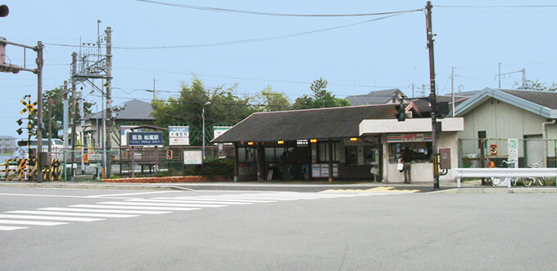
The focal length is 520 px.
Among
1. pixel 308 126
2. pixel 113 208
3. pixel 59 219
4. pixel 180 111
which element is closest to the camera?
pixel 59 219

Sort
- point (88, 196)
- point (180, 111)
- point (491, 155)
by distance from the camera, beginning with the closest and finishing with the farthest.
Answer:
point (88, 196), point (491, 155), point (180, 111)

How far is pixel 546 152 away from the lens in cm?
2547

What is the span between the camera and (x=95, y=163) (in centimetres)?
3694

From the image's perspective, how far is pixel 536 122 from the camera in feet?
86.2

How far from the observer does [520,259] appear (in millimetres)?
7551

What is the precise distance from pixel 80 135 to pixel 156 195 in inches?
1717

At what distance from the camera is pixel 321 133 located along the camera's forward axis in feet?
95.0

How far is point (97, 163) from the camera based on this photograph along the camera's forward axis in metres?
33.8

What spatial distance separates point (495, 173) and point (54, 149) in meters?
28.8

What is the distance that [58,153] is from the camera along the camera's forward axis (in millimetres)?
34750

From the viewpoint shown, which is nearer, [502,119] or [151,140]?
[502,119]

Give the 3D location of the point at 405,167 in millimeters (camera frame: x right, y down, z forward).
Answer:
(6113, 1563, 25359)

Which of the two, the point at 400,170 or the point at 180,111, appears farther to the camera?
the point at 180,111

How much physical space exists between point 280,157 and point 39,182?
1482 centimetres

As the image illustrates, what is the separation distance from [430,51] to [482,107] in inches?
354

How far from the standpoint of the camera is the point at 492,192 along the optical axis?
2059 centimetres

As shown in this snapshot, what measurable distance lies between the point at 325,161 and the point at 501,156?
10.1 metres

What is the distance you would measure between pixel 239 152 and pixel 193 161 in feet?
10.7

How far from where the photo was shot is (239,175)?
3416cm

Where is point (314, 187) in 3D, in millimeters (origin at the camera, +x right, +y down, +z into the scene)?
(1698, 2478, 25016)

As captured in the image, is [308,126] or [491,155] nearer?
[491,155]

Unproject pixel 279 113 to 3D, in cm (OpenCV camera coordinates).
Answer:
(8, -146, 3538)
